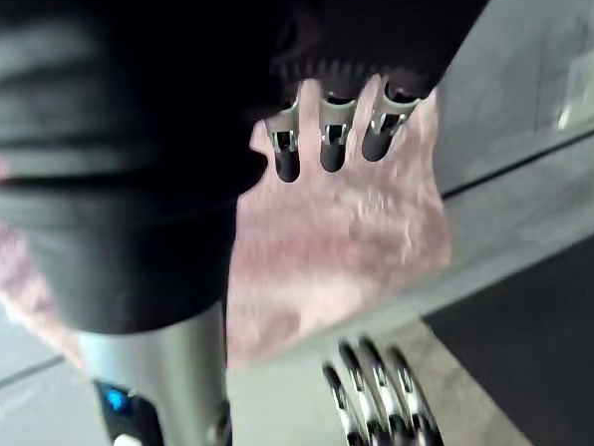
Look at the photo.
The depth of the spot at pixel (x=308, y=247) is 36.5 centimetres.
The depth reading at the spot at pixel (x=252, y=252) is 34.7 centimetres.
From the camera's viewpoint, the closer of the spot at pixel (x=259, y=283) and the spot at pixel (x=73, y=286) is the spot at pixel (x=73, y=286).
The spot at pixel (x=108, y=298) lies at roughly 6.8 centimetres from the camera.
